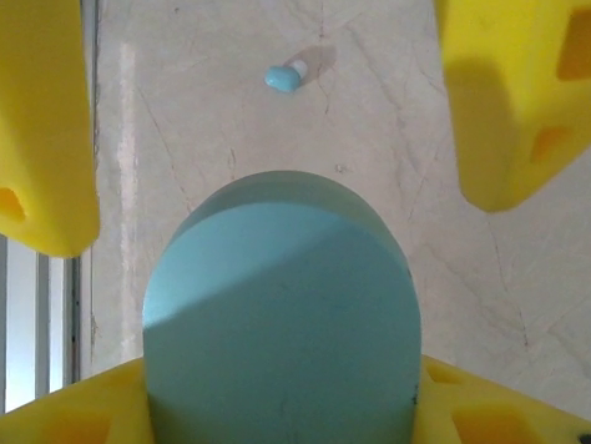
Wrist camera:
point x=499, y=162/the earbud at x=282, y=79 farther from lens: earbud at x=282, y=79
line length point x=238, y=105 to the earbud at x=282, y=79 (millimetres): 34
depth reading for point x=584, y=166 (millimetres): 318
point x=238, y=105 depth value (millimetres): 318
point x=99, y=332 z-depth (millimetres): 317
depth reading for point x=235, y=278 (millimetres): 64
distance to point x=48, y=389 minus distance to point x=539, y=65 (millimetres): 253
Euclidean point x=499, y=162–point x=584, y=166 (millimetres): 289
